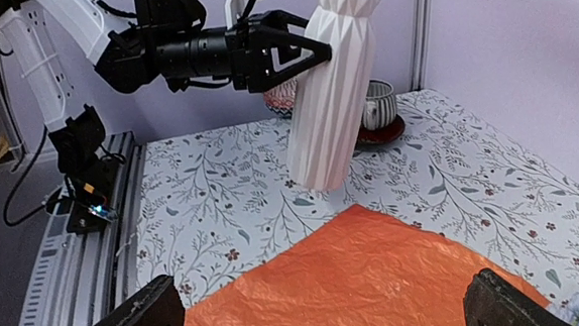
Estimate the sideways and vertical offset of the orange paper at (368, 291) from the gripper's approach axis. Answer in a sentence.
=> Aligning the claw with the orange paper at (368, 291) in the gripper frame takes 54 millimetres right and 230 millimetres down.
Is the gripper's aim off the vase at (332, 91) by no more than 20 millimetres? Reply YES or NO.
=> NO
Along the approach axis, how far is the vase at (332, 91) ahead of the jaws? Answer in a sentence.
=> Along the gripper's pointing direction, the vase at (332, 91) lies ahead of the fingertips by 275 millimetres.
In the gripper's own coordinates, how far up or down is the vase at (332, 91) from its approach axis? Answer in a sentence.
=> The up/down offset of the vase at (332, 91) from the tool axis, in the end effector's frame, is 37 millimetres down.
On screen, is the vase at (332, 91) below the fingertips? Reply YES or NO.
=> NO.
